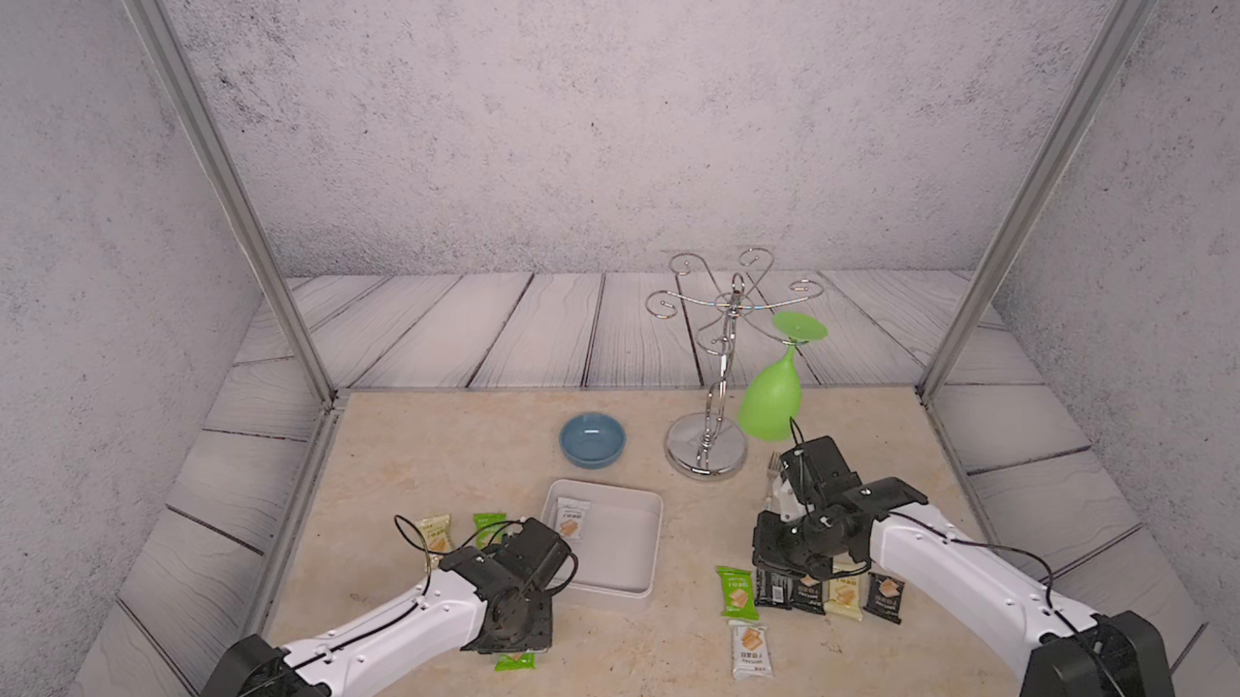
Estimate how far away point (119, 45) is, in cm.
75.1
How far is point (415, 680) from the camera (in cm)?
88.1
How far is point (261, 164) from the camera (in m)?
0.934
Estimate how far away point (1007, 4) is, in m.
0.791
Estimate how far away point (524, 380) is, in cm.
126.6
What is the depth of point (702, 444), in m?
1.124
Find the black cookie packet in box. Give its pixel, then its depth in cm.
(883, 594), 94.2 cm
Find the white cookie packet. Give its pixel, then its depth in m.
(752, 656), 0.882 m
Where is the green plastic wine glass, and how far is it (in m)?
(769, 399), 0.898 m
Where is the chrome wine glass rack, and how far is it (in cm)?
(708, 445), 112.6 cm
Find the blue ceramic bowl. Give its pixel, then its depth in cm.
(590, 441), 114.2 cm
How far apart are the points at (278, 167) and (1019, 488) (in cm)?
124.7
